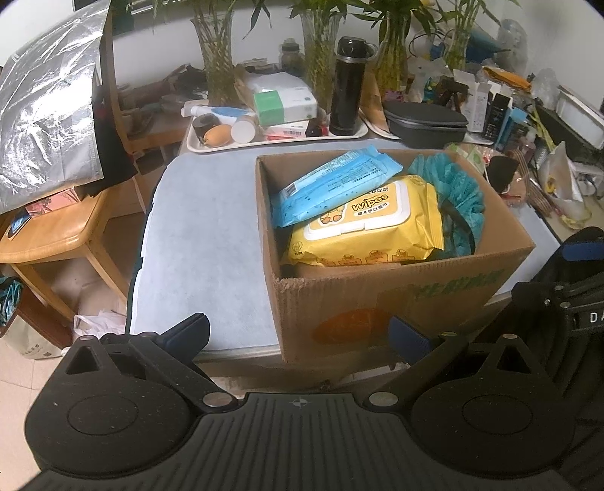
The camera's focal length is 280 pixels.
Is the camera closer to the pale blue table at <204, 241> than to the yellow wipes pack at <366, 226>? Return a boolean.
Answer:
false
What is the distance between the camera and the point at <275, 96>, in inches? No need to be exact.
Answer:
22
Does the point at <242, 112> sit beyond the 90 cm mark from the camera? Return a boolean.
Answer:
false
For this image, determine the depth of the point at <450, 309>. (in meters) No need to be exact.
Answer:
0.27
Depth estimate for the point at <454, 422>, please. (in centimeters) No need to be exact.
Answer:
5
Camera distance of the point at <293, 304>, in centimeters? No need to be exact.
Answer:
20
